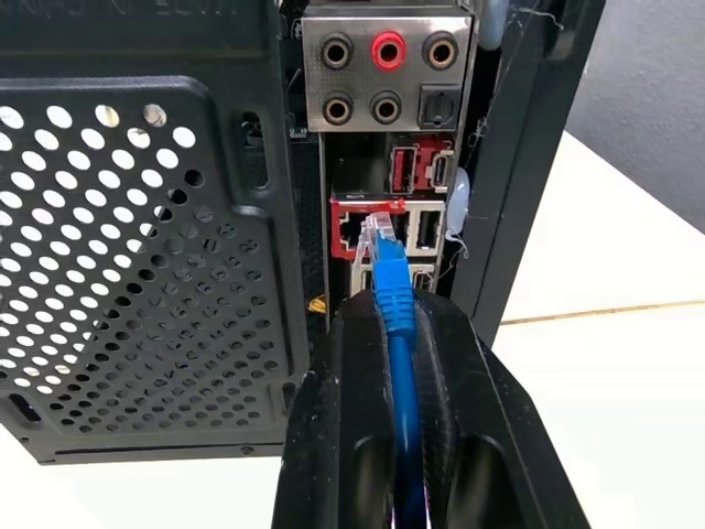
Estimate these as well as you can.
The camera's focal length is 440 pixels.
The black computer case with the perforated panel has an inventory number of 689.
I'd like the distance from the camera to the port at pixel [356, 231].
127 millimeters
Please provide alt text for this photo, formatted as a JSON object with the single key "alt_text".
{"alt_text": "A black gripper holds a blue cable with a clear plug in front of the ports on the back of a black computer case."}
Point [58, 460] and point [356, 272]: distance?
164 millimeters
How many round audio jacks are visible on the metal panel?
Five round jacks.
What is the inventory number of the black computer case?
The inventory number of the black computer case is 689.
Estimate how far the port at pixel [356, 231] lies from point [299, 139] in the physical scene.
31 millimeters
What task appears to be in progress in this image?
The gripper appears to be plugging a blue network cable into a port on the back of a computer.
